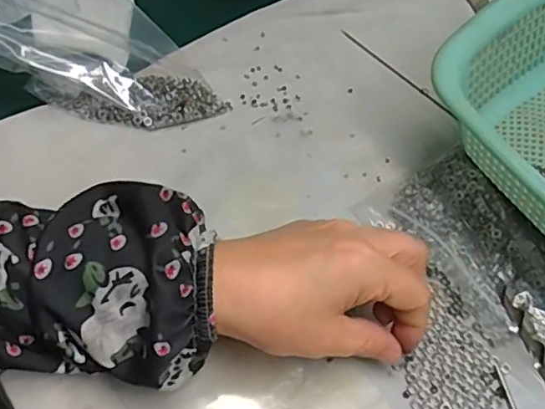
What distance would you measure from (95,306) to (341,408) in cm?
13.4

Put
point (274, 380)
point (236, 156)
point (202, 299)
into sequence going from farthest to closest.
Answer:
point (236, 156)
point (274, 380)
point (202, 299)

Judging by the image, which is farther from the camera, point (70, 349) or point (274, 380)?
point (274, 380)

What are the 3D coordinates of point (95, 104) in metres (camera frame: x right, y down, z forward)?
(-0.123, -0.069, 0.392)

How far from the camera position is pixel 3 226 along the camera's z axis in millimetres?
255

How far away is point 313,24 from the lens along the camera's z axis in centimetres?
46.8

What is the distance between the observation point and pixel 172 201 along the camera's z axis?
0.879ft

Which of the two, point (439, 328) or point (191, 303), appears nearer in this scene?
point (191, 303)

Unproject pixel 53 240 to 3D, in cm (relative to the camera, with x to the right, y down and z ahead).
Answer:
(-9.8, 1.6, 25.1)

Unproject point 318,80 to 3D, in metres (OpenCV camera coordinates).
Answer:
(0.035, -0.096, 0.430)

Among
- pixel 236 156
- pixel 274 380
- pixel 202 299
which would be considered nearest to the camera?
pixel 202 299

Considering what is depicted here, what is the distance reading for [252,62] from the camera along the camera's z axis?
1.426 feet

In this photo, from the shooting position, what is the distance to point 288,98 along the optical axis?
0.41 metres

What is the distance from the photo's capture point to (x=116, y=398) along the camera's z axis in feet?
0.94

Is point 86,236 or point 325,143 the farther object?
point 325,143

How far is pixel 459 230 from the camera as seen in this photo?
34.7 centimetres

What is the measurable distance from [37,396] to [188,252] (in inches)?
4.47

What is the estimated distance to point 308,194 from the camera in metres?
0.36

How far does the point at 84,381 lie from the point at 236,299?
10.6cm

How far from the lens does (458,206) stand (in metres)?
0.35

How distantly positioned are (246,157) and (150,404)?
170 mm

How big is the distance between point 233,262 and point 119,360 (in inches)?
2.73
